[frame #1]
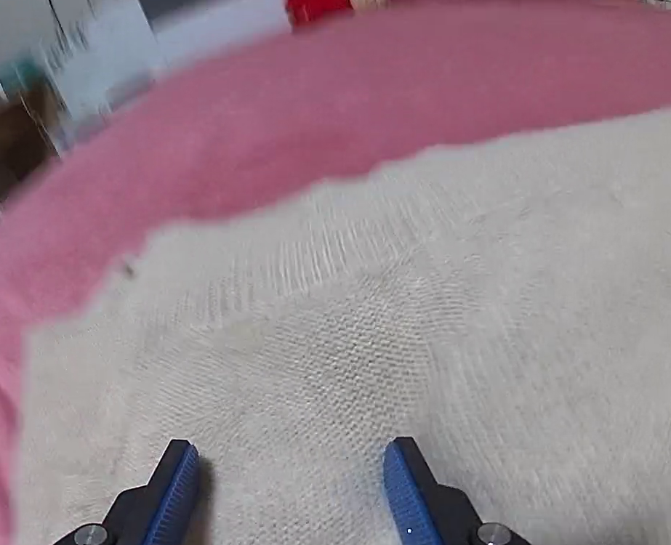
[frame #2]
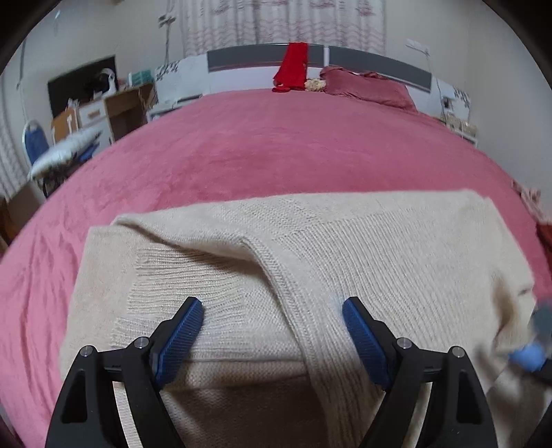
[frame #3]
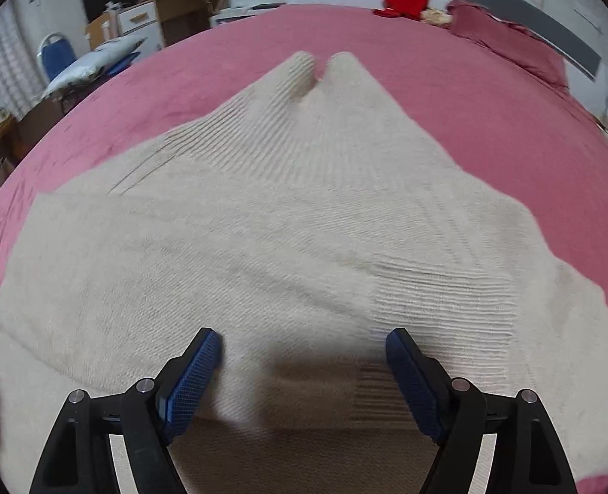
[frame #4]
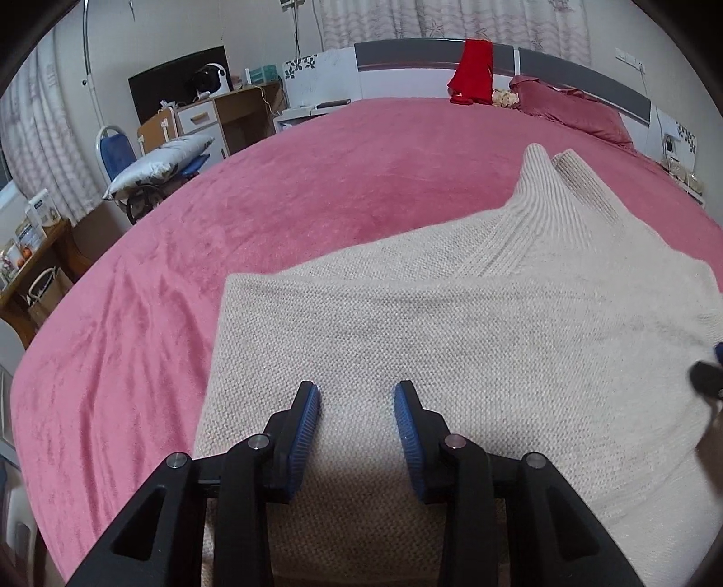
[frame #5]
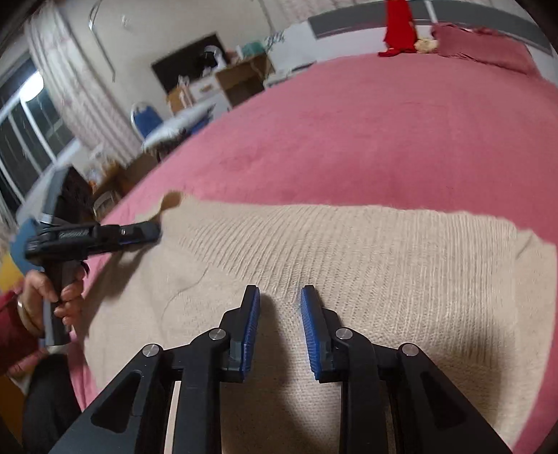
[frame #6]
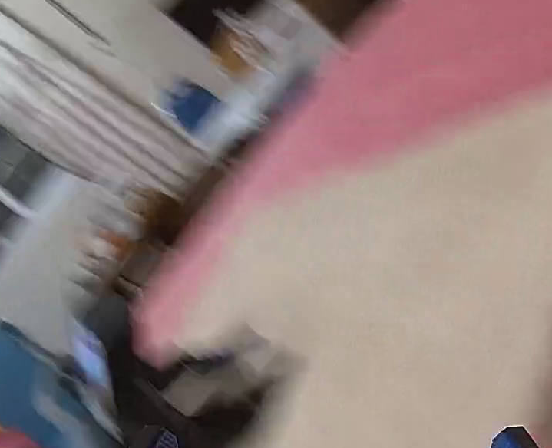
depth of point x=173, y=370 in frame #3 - 3.1 in
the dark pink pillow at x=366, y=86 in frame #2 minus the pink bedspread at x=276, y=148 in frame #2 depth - 33.4 in
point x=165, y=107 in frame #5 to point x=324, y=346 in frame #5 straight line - 92.0 in
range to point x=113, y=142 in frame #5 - 50.7 in
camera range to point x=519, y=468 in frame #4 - 2.4 in
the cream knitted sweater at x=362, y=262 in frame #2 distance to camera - 5.5 in
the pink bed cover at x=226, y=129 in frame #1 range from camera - 17.2 in
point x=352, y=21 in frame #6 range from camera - 87.6 in
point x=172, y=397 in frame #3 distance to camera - 2.5 in
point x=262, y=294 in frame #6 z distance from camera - 15.5 in
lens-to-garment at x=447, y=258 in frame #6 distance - 8.6 in
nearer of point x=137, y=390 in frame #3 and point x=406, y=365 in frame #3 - Point x=137, y=390 in frame #3
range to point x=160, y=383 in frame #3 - 2.7 in
